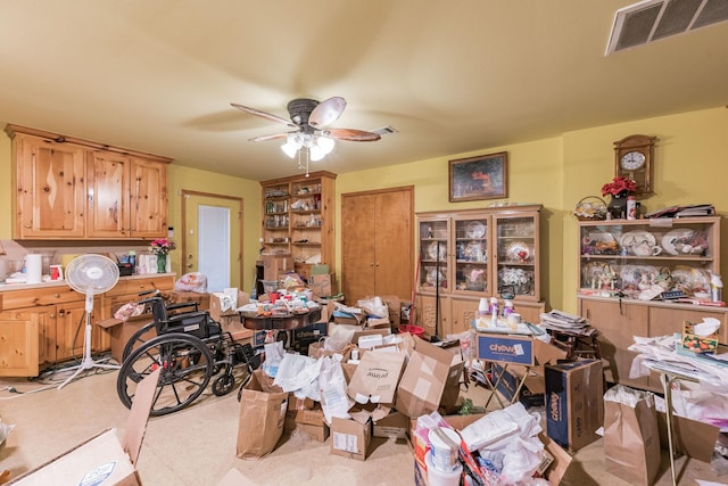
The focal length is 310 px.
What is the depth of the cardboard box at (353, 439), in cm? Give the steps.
Edges: (351, 419), (351, 458)
Real span ~ 24.3 cm
Span in pixels = 458 - 419 = 39 px
Depth = focal length * real span / span in pixels = 310 * 24.3 / 39 = 193.2 cm
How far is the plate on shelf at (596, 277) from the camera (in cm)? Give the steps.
Edges: (581, 275), (616, 275)
Real span ~ 35.4 cm
Span in pixels = 616 - 581 = 35 px
Depth = focal length * real span / span in pixels = 310 * 35.4 / 35 = 313.5 cm
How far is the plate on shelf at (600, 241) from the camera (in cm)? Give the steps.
Edges: (580, 244), (619, 244)
Real span ~ 37.8 cm
Span in pixels = 619 - 580 = 39 px
Depth = focal length * real span / span in pixels = 310 * 37.8 / 39 = 300.5 cm
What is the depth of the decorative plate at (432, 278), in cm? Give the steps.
Edges: (423, 278), (447, 277)
Real span ~ 30.8 cm
Span in pixels = sqrt((447 - 423)**2 + (278 - 277)**2) = 24 px
Depth = focal length * real span / span in pixels = 310 * 30.8 / 24 = 397.8 cm
